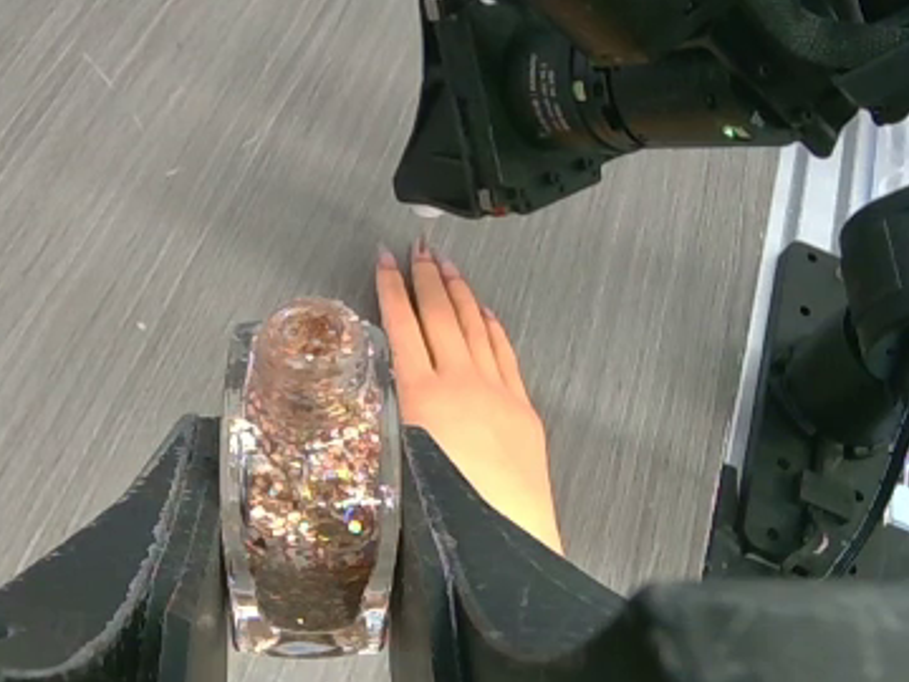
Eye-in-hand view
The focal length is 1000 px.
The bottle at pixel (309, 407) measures 0.020 meters across.
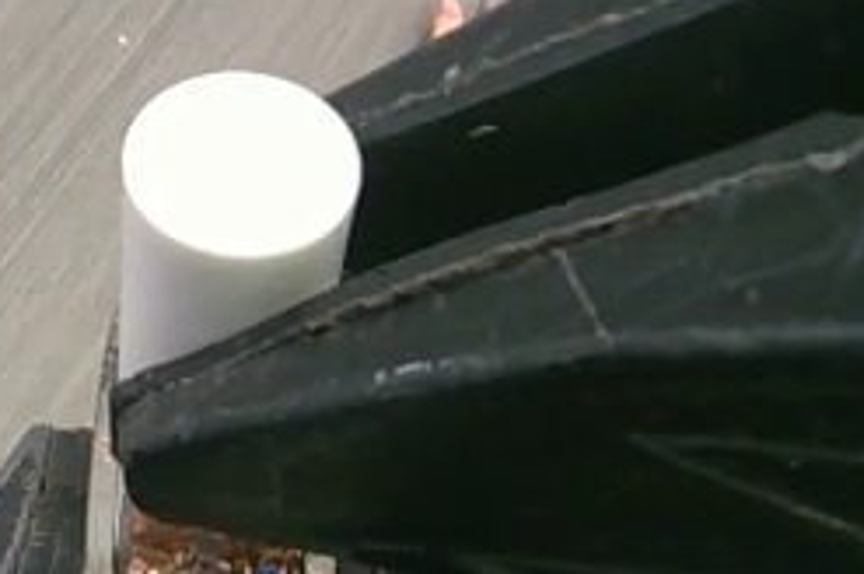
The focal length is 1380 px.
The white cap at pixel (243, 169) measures 0.014 meters across.
